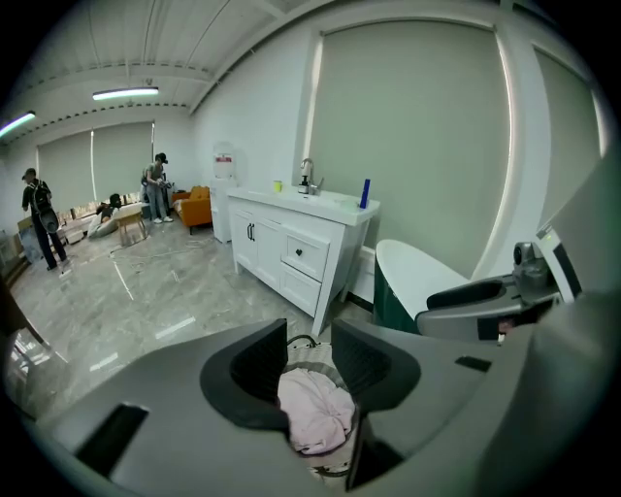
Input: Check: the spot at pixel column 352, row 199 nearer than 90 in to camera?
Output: Yep
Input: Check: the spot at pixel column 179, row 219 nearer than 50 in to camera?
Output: Nope
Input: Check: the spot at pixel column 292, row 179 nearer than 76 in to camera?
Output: Yep
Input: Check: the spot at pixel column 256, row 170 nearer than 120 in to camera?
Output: Yep
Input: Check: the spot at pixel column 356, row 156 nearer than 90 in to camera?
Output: Yep
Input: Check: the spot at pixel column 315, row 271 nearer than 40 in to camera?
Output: Yep
